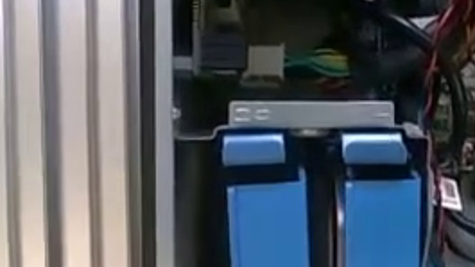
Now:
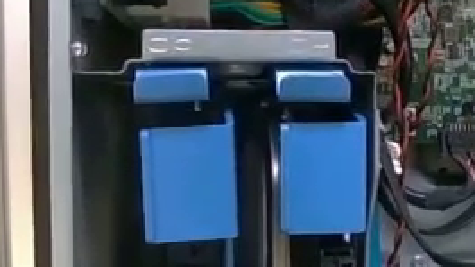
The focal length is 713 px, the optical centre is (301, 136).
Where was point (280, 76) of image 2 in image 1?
[346, 140]
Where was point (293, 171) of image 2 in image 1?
[355, 223]
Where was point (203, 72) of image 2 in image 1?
[280, 138]
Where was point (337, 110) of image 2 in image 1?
[396, 169]
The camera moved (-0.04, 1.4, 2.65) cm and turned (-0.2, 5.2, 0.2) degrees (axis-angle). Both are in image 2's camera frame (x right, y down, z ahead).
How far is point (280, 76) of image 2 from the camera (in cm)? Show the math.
Same point in image 1: (346, 140)
Lens distortion: small
With the camera's turn undone = (346, 140) rotated by (0.2, -5.2, -0.2) degrees = (281, 137)
Shift in y = 137 - 76 = 61 px
Pixels from centre = 137 - 136 = 1 px
Depth = (focal length * move down - pixels from centre * move ahead) / shift = (713 * 1.4 - 1 * 2.65) / 61 = (998.2 - 2.65) / 61 = 995.55 / 61 = 16.3 cm
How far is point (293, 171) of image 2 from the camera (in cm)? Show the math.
Same point in image 1: (355, 223)
Lens distortion: small
With the camera's turn undone = (355, 223) rotated by (0.2, -5.2, -0.2) degrees = (290, 220)
Shift in y = 220 - 171 = 49 px
Pixels from centre = 220 - 136 = 84 px
Depth = (focal length * move down - pixels from centre * move ahead) / shift = (713 * 1.4 - 84 * 2.65) / 49 = (998.2 - 222.6) / 49 = 775.6 / 49 = 15.8 cm
